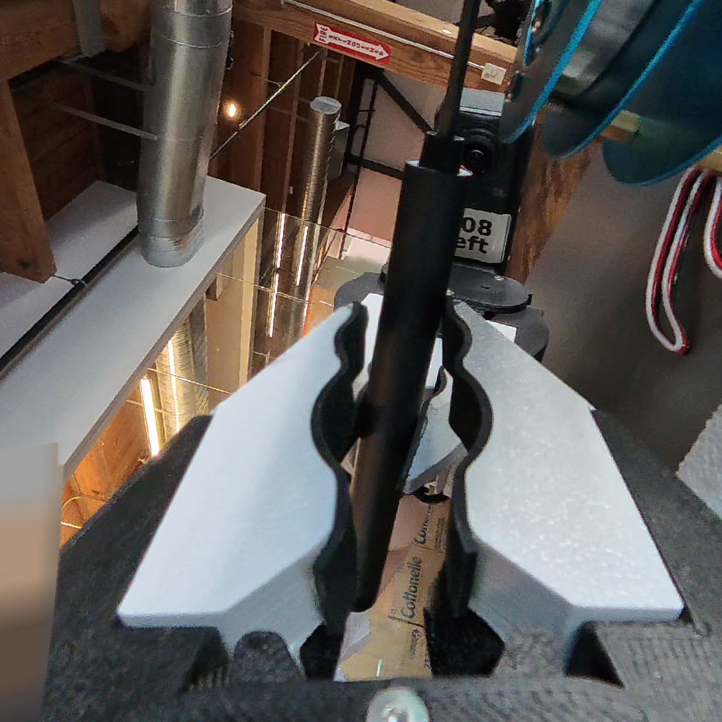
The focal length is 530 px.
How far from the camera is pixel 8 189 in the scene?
2.72m

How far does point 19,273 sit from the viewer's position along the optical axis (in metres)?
3.17

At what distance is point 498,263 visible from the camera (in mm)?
271

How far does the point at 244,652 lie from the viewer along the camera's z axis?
0.200 feet

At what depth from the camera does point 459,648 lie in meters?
0.12

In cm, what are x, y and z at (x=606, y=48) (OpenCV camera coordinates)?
(4.1, -5.2, 8.4)

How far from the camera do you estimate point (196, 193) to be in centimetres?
320.4

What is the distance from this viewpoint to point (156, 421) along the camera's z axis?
444.6 cm

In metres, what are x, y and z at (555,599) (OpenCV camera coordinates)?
(0.024, 0.029, 0.063)

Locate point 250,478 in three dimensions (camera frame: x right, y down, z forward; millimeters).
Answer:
(-16, 18, 84)

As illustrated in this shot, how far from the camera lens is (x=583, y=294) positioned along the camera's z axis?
0.825 ft

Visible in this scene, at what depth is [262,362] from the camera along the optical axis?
5.05m
